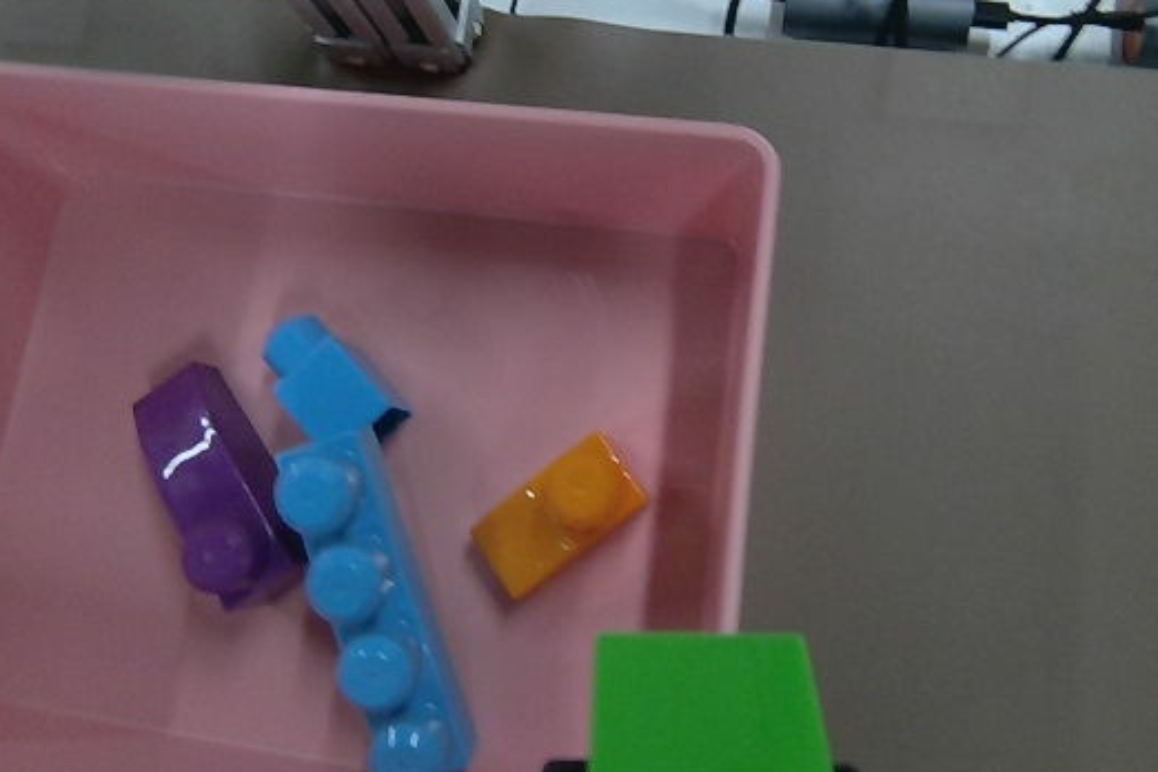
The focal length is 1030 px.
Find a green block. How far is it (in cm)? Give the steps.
Position in the image: (706, 717)
Edge pixels: (595, 716), (821, 716)
Size in pixels = 821 - 595 = 226 px
Real size ≈ 3.0 cm
Depth = focal length × real size / size in pixels = 1030 × 3.0 / 226 = 13.7 cm
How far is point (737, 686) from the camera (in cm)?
13.9
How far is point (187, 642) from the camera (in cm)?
41.0
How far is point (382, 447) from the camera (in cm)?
42.0
